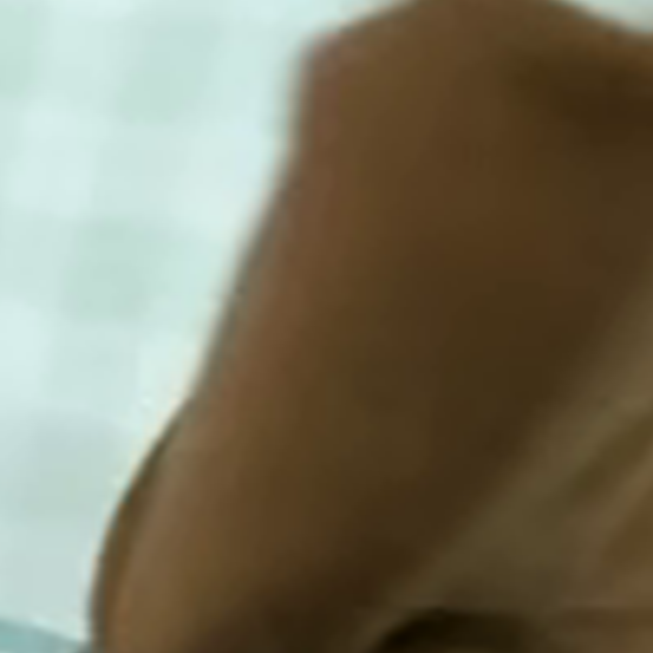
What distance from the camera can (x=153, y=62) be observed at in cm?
58.2

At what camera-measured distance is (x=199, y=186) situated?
0.566m

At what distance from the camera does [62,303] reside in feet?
1.891

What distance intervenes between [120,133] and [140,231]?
4.2 centimetres

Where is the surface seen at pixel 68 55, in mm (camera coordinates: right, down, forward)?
(-103, -109, 595)

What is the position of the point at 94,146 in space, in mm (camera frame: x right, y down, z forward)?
(-91, -71, 585)

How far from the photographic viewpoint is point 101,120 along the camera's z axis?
0.586 meters

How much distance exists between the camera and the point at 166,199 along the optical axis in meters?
0.570

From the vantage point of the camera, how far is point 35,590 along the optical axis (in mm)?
569

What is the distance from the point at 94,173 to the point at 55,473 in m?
0.119

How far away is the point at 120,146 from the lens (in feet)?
1.907

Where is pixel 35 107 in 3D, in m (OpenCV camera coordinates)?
(-0.117, -0.089, 0.598)

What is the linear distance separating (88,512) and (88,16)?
0.648 feet

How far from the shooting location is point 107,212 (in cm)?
57.7

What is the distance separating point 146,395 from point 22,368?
56 millimetres

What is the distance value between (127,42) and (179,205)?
72 millimetres

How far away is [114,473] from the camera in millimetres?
562
